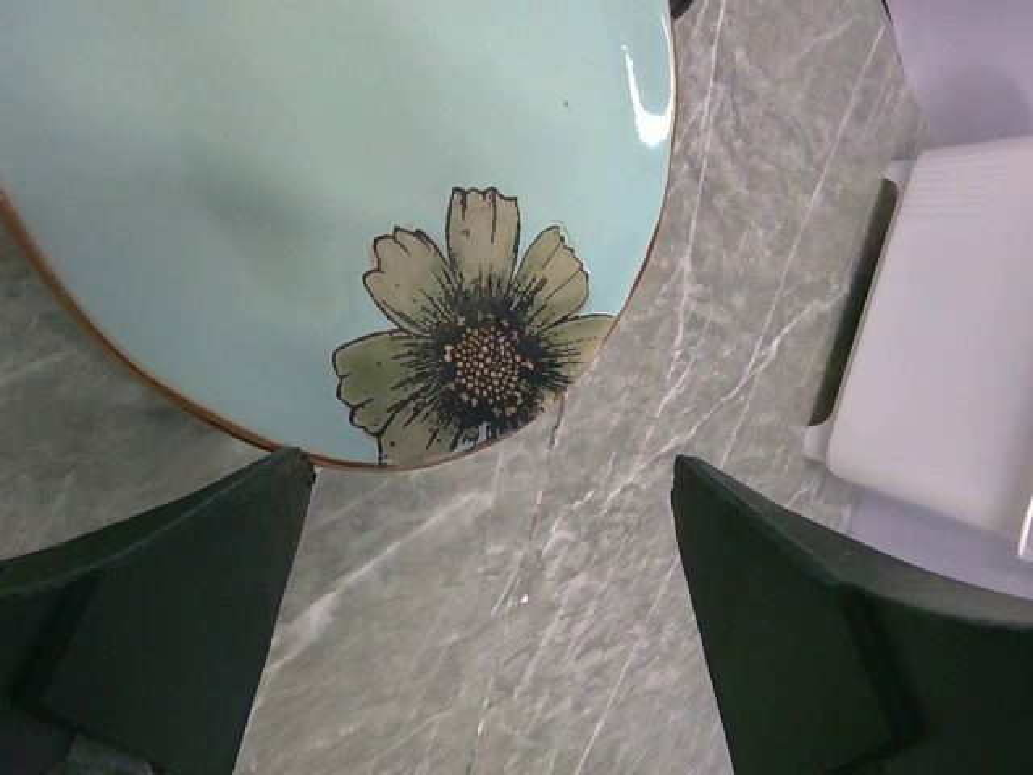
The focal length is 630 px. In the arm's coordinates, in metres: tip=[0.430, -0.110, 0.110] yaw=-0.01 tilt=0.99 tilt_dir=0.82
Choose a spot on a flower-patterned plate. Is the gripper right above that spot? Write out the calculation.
Flower-patterned plate: pixel (357, 226)
Where the gripper would land: (400, 434)
Offset right in the picture ≈ -0.005 m
Offset up in the picture ≈ 0.055 m
Picture right, in the arm's axes = (cos(yaw), sin(yaw)) = (cos(-0.01), sin(-0.01)) = (1.000, -0.010)
Picture up, in the arm's axes = (-sin(yaw), cos(yaw)) = (0.010, 1.000)
Move = offset right × picture right + offset up × picture up = -0.005 × (1.000, -0.010) + 0.055 × (0.010, 1.000) = (-0.004, 0.055) m
Target = tip + move = (0.430, -0.110) + (-0.004, 0.055) = (0.426, -0.055) m
Distance to move = √((-0.004)² + 0.055²) = 0.055 m
Lined up (within 0.02 m)? 0.055 ≥ 0.02, so no
